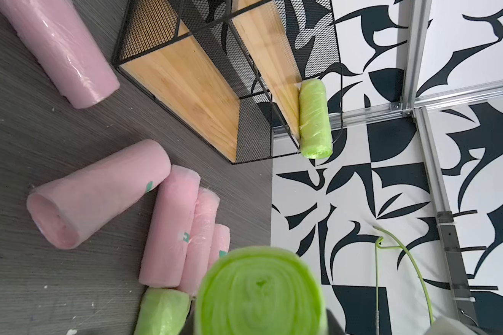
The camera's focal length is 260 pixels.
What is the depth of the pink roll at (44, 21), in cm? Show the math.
Real size ≈ 5.0 cm
Edges: (21, 39), (71, 1)
Apparent size = sqrt((71 - 21)^2 + (39 - 1)^2) = 63 px
Distance = focal length * real size / apparent size = 260 * 5.0 / 63 = 20.6 cm
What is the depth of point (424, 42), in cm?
57.1
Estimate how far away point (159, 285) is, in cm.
30.3
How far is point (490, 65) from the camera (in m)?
0.65
